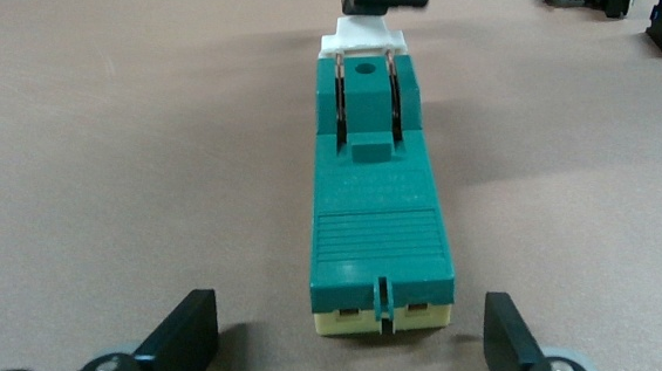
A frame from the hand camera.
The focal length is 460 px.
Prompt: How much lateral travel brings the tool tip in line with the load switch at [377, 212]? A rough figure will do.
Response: right by 1 centimetre

